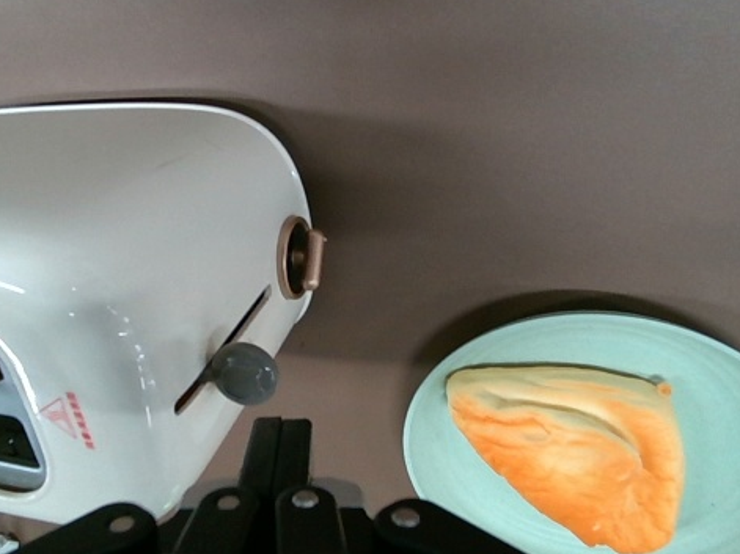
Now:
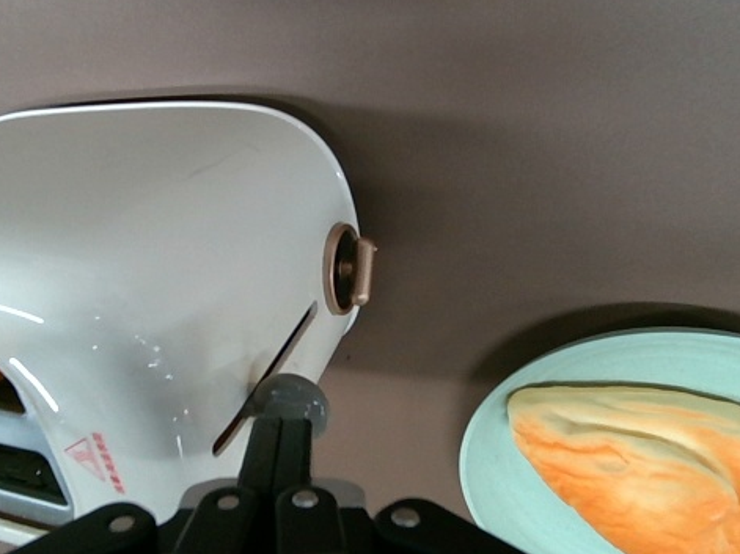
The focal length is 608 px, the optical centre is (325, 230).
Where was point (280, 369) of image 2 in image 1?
[236, 340]
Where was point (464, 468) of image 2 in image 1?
[407, 445]
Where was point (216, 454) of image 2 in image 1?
[177, 412]
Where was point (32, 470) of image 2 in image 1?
[4, 440]
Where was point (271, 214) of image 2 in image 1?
[229, 204]
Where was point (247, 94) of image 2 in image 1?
[209, 98]
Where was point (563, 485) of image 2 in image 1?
[493, 456]
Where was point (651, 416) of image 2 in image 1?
[570, 392]
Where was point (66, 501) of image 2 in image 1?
[39, 464]
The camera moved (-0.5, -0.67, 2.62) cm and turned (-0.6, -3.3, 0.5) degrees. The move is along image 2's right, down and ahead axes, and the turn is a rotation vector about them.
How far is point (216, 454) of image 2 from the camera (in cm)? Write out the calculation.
Same point in image 1: (177, 412)
Lens distortion: small
Without the rotation = (177, 412) rotated by (0.6, 3.3, -0.5) degrees = (216, 404)
Parallax in y = 404 − 454 = -50 px
Pixels from centre = 404 − 230 = 174 px
Depth = (focal length × move down − pixels from centre × move ahead) ÷ parallax = (608 × (-0.67) − 174 × 2.62) ÷ (-50) = (-407.36 − 455.88) ÷ (-50) = -863.24 ÷ (-50) = 17.3 cm
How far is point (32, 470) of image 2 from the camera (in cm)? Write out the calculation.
Same point in image 1: (4, 440)
Lens distortion: small
Without the rotation = (4, 440) rotated by (0.6, 3.3, -0.5) degrees = (50, 430)
Parallax in y = 430 − 470 = -40 px
Pixels from centre = 430 − 230 = 200 px
Depth = (focal length × move down − pixels from centre × move ahead) ÷ parallax = (608 × (-0.67) − 200 × 2.62) ÷ (-40) = (-407.36 − 524) ÷ (-40) = -931.36 ÷ (-40) = 23.3 cm
